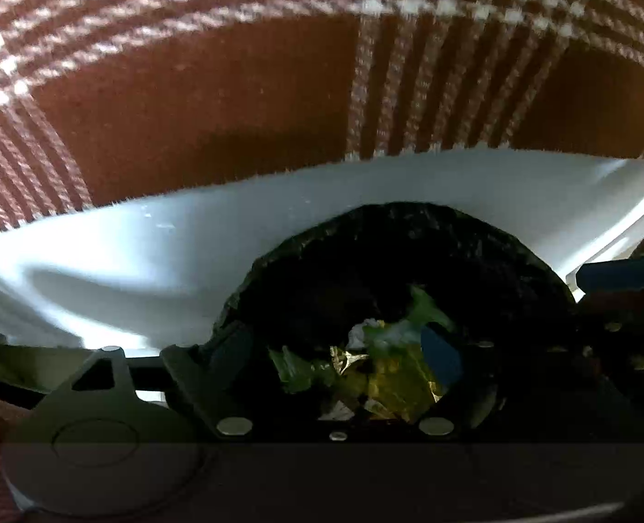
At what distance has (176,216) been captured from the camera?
0.805 feet

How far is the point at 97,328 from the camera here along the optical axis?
0.462m

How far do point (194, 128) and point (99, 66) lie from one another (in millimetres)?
46

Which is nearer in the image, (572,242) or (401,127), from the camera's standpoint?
(401,127)

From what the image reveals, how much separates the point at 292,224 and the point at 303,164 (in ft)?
0.417

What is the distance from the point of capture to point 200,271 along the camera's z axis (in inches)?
12.73

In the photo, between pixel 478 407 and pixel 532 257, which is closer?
pixel 478 407

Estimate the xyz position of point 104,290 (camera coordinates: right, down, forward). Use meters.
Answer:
(-0.256, 0.037, 0.345)

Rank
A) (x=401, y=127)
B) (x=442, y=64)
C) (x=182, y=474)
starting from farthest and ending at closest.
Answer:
(x=401, y=127)
(x=442, y=64)
(x=182, y=474)

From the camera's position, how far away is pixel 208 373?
0.274ft

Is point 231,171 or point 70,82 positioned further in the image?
point 231,171

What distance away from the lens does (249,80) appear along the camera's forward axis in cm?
10.5

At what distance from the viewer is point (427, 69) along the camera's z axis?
0.354ft

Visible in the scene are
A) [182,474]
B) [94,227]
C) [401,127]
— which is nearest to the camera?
[182,474]

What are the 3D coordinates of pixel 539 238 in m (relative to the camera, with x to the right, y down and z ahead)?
(0.252, -0.024, 0.341)

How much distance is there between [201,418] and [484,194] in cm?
26.8

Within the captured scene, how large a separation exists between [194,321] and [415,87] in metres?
0.423

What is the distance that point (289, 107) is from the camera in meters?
0.119

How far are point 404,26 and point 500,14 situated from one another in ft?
0.118

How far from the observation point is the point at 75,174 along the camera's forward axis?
12.2 cm

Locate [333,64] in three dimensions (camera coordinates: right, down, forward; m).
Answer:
(0.003, -0.067, 0.104)

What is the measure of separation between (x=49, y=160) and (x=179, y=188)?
67 millimetres

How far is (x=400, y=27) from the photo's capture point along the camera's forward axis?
0.091m
